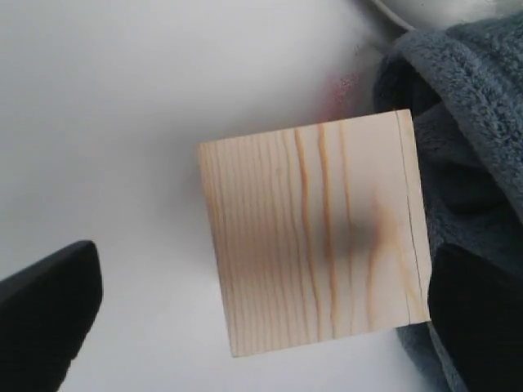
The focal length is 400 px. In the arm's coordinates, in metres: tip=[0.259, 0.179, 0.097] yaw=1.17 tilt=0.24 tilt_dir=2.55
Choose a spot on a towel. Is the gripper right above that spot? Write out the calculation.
Towel: at (456, 77)
Spot straight below the gripper: (260, 262)
Offset right in the picture ≈ 0.070 m
Offset up in the picture ≈ 0.069 m
Picture right, in the arm's axes = (cos(yaw), sin(yaw)) = (cos(1.17), sin(1.17)) = (0.390, 0.921)
Picture up, in the arm's axes = (-sin(yaw), cos(yaw)) = (-0.921, 0.390)
Move = offset right × picture right + offset up × picture up = 0.070 × (0.390, 0.921) + 0.069 × (-0.921, 0.390) = (-0.036, 0.091) m
Target = tip + move = (0.259, 0.179) + (-0.036, 0.091) = (0.223, 0.270) m
Length of the move = √((-0.036)² + 0.091²) = 0.098 m
Lined up (within 0.02 m)? 0.098 ≥ 0.02, so no
